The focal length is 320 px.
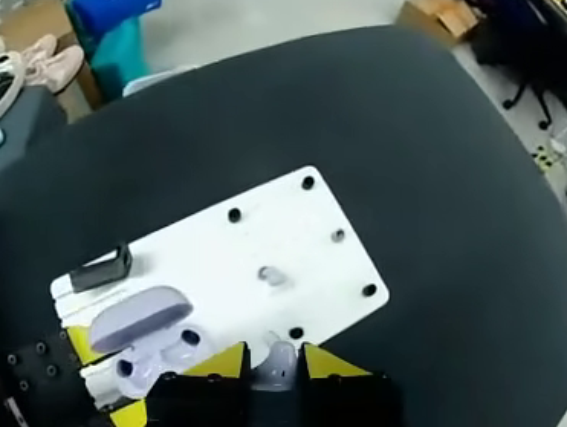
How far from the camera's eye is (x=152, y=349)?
0.396 feet

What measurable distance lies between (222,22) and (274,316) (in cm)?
169.2

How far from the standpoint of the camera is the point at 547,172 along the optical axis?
145.9 cm

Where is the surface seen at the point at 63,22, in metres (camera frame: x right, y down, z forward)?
(-0.684, -0.611, 0.705)

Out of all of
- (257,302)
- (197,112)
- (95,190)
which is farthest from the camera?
(197,112)

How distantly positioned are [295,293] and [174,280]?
0.110m

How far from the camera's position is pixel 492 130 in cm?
42.0

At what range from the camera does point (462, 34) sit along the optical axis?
1565mm

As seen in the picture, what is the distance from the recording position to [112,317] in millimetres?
109

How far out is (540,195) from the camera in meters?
0.395

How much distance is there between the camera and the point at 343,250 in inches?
12.07

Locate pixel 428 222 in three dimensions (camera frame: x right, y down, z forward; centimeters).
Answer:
(16.5, 1.0, 34.1)

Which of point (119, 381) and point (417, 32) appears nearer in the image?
point (119, 381)

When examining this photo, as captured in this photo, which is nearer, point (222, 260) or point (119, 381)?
point (119, 381)

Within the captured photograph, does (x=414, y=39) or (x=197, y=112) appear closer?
(x=197, y=112)

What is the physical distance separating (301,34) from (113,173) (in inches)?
61.19

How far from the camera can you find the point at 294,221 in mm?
310

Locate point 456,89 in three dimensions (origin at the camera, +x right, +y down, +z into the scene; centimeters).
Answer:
(27.8, -20.1, 44.0)

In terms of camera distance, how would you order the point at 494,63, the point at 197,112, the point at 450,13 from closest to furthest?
the point at 197,112 → the point at 450,13 → the point at 494,63

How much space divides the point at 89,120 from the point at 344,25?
173.2 centimetres

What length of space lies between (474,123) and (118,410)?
20.83 inches

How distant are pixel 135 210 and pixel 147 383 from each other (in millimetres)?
218

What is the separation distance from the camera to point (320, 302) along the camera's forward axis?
28.5 cm
